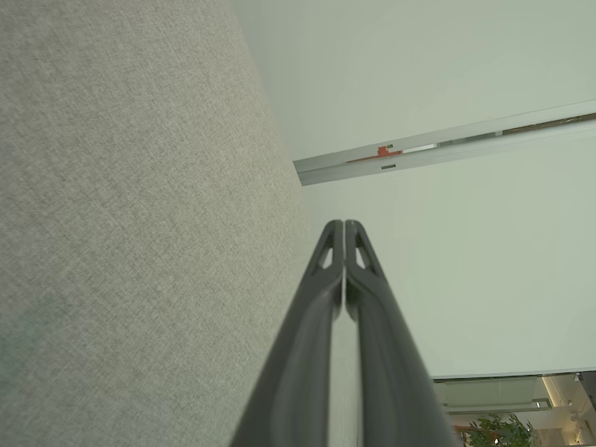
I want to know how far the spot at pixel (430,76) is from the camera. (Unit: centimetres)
Depth: 59.1 centimetres.
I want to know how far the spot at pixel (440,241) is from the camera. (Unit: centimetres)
Depth: 81.6 centimetres.
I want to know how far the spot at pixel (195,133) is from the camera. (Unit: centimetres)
Depth: 23.8 centimetres.
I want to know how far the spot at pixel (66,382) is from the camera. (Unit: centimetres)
Depth: 14.3 centimetres.
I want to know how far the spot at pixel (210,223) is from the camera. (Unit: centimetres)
Depth: 23.9 centimetres.
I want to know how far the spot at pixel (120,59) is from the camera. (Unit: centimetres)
Depth: 18.5 centimetres.
